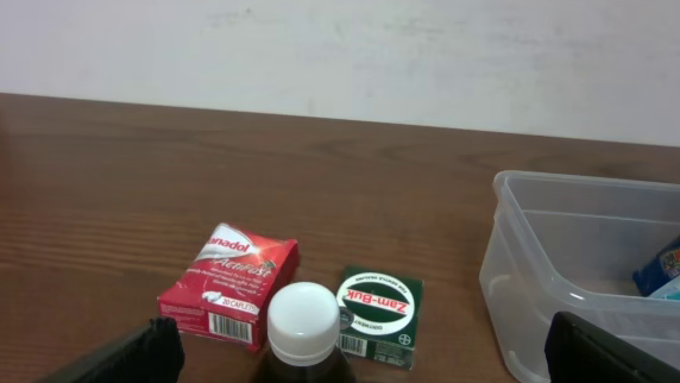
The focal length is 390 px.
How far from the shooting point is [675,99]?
56.5 centimetres

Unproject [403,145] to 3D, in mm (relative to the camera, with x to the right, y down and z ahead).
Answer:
(91, -65, 548)

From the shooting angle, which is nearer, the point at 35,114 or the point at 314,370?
the point at 314,370

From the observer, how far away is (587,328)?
80mm

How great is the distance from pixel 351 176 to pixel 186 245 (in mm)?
204

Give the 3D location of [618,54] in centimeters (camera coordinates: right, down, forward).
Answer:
(39.9, -19.7, 53.6)

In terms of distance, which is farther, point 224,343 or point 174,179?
point 174,179

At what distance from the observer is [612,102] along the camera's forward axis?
1.882 feet

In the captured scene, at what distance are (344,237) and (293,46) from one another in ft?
1.045

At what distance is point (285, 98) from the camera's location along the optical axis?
1.961 feet

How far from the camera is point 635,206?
0.299 metres

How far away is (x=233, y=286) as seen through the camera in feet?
0.870

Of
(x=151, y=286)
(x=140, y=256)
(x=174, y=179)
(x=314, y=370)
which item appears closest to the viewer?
(x=314, y=370)

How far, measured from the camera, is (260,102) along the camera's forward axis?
23.76 inches

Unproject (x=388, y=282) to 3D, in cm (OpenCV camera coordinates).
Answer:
(3.6, 6.8, 28.9)

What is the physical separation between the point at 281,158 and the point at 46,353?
0.306 meters

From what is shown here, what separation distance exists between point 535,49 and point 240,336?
53.5cm

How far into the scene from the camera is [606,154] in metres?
0.571

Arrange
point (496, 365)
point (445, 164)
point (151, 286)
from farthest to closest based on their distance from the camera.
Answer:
point (445, 164), point (151, 286), point (496, 365)

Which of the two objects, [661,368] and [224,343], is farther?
[224,343]

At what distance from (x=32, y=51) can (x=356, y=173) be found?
1.684 feet

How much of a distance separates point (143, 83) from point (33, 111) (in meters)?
0.153

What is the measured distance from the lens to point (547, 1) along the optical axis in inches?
19.94
